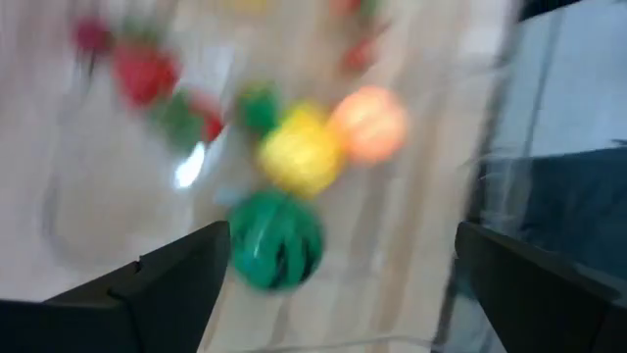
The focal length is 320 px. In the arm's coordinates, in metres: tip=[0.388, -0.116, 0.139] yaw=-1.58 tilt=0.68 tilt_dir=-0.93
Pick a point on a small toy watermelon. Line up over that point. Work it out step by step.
Small toy watermelon: at (277, 240)
Where the gripper would land: (251, 218)
Offset right in the picture ~ 0.014 m
Offset up in the picture ~ -0.013 m
Picture right, in the arm's axes = (cos(yaw), sin(yaw)) = (cos(-1.58), sin(-1.58)) = (-0.009, -1.000)
Picture up, in the arm's axes = (-sin(yaw), cos(yaw)) = (1.000, -0.009)
Move = offset right * picture right + offset up * picture up = 0.014 * (-0.009, -1.000) + (-0.013) * (1.000, -0.009) = (-0.013, -0.014) m
Target = tip + move = (0.388, -0.116) + (-0.013, -0.014) = (0.375, -0.130) m
Length of the move = sqrt((-0.013)**2 + (-0.014)**2) = 0.019 m
Lined up before the move (within 0.02 m)? 0.019 < 0.02, so yes
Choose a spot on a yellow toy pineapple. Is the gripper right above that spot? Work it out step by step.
Yellow toy pineapple: at (301, 158)
Where the gripper would land: (251, 218)
Offset right in the picture ~ 0.030 m
Offset up in the picture ~ 0.036 m
Picture right, in the arm's axes = (cos(yaw), sin(yaw)) = (cos(-1.58), sin(-1.58)) = (-0.009, -1.000)
Picture up, in the arm's axes = (-sin(yaw), cos(yaw)) = (1.000, -0.009)
Move = offset right * picture right + offset up * picture up = 0.030 * (-0.009, -1.000) + 0.036 * (1.000, -0.009) = (0.036, -0.030) m
Target = tip + move = (0.388, -0.116) + (0.036, -0.030) = (0.424, -0.146) m
Length of the move = sqrt(0.036**2 + (-0.030)**2) = 0.047 m
Lined up (within 0.02 m)? 0.047 >= 0.02, so no
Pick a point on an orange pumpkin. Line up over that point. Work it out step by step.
Orange pumpkin: at (368, 118)
Where the gripper would land: (251, 218)
Offset right in the picture ~ 0.076 m
Offset up in the picture ~ 0.065 m
Picture right, in the arm's axes = (cos(yaw), sin(yaw)) = (cos(-1.58), sin(-1.58)) = (-0.009, -1.000)
Picture up, in the arm's axes = (-sin(yaw), cos(yaw)) = (1.000, -0.009)
Move = offset right * picture right + offset up * picture up = 0.076 * (-0.009, -1.000) + 0.065 * (1.000, -0.009) = (0.064, -0.077) m
Target = tip + move = (0.388, -0.116) + (0.064, -0.077) = (0.452, -0.193) m
Length of the move = sqrt(0.064**2 + (-0.077)**2) = 0.100 m
Lined up before the move (within 0.02 m)? 0.100 >= 0.02, so no
